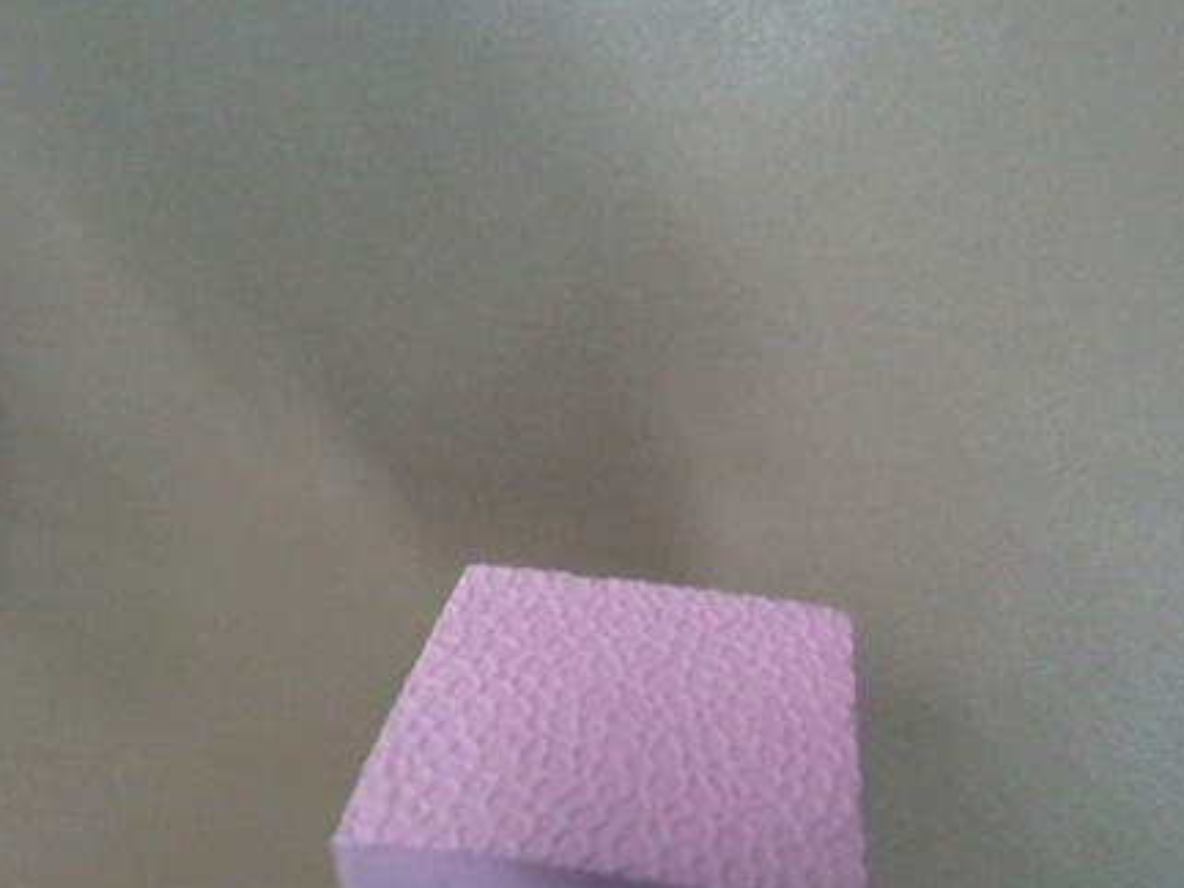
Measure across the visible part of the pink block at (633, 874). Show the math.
True span ≈ 5.9 cm
Edge pixels: (341, 874), (864, 874)
Span in pixels = 864 − 341 = 523 px
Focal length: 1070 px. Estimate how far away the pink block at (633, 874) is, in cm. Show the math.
Distance from the camera = focal length × true span / span in pixels = 1070 × 5.9 / 523 = 12.1 cm
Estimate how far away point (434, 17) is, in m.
0.242
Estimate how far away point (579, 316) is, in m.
0.252
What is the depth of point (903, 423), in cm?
24.5
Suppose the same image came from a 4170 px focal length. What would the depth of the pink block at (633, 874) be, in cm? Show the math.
Distance from the camera = focal length × true span / span in pixels = 4170 × 5.9 / 523 = 47.0 cm
